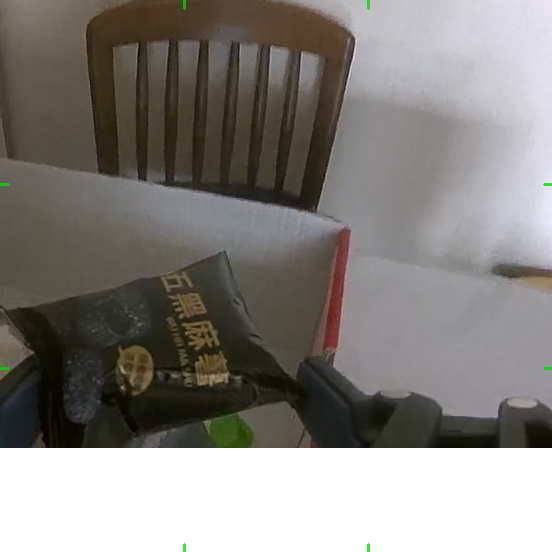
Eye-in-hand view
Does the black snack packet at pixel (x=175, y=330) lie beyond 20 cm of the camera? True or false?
false
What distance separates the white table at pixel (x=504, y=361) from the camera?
In this image, the depth of the white table at pixel (x=504, y=361) is roughly 40.5 cm.
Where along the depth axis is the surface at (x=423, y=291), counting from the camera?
The picture puts the surface at (x=423, y=291) at a depth of 45.3 cm.
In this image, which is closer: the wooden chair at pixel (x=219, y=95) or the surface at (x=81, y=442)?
Comparing how far the wooden chair at pixel (x=219, y=95) and the surface at (x=81, y=442) are from the camera, the nearer is the surface at (x=81, y=442).
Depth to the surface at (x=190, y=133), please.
The depth of the surface at (x=190, y=133) is 108.1 cm.
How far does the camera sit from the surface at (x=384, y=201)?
The surface at (x=384, y=201) lies at roughly 121.9 cm from the camera.
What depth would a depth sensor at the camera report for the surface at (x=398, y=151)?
As far as I can tell, the surface at (x=398, y=151) is 114.7 cm from the camera.
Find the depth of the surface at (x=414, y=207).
The range from the camera to the surface at (x=414, y=207) is 122.1 cm.
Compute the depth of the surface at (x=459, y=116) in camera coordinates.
The z-distance from the camera to the surface at (x=459, y=116) is 109.0 cm.
